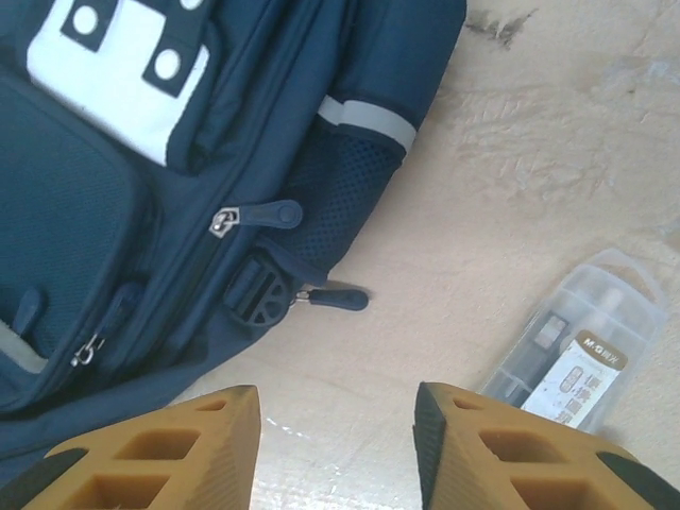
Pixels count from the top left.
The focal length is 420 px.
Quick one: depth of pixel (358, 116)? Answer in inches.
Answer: approx. 7.2 in
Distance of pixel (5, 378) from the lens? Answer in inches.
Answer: approx. 7.8 in
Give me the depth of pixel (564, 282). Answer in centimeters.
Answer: approx. 20.0 cm
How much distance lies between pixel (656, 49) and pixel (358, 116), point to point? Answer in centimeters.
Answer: approx. 15.1 cm
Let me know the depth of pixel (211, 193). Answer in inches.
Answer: approx. 7.1 in
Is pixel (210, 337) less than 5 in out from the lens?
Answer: no
